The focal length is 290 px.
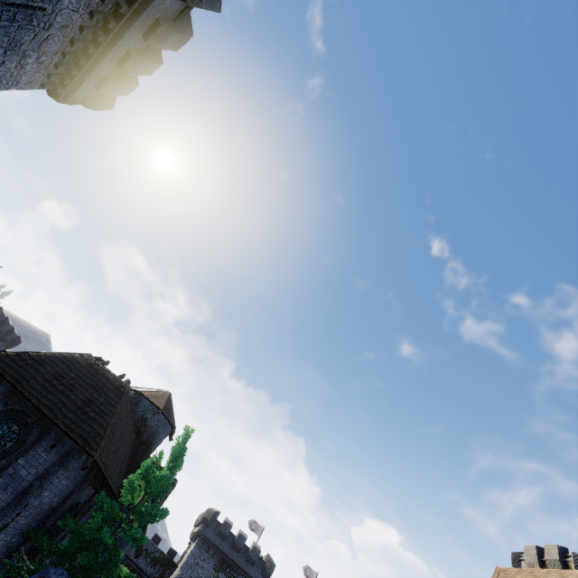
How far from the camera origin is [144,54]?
46.7 feet

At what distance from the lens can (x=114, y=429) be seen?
46.3 ft

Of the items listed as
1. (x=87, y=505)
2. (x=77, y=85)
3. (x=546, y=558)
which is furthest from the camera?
(x=546, y=558)

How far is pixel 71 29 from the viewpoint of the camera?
1161 cm

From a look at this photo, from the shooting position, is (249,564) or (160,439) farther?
(249,564)

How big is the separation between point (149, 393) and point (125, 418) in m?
9.97

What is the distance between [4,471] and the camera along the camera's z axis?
35.1 ft

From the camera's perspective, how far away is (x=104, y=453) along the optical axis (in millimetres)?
13195

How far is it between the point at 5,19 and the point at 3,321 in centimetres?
4750

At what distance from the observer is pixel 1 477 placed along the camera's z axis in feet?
34.7

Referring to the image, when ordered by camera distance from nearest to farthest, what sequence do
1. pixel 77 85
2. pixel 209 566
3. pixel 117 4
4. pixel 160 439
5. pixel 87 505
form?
pixel 117 4
pixel 77 85
pixel 87 505
pixel 160 439
pixel 209 566

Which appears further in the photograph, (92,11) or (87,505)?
(87,505)

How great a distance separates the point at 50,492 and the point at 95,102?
20144mm

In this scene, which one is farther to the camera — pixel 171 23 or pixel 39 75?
pixel 39 75

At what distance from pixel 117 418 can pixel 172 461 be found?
361 centimetres

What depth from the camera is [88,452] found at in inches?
456

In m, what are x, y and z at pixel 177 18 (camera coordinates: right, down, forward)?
(-4.83, -11.72, 12.52)

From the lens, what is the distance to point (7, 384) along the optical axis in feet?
40.6

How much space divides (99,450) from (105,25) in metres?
17.6

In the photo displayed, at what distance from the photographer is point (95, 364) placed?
51.0ft

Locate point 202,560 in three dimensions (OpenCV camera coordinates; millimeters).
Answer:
(-11378, 35802, 38125)

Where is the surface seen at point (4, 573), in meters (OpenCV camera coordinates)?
(-9.81, 9.84, 9.98)

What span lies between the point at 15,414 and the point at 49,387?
1370 millimetres
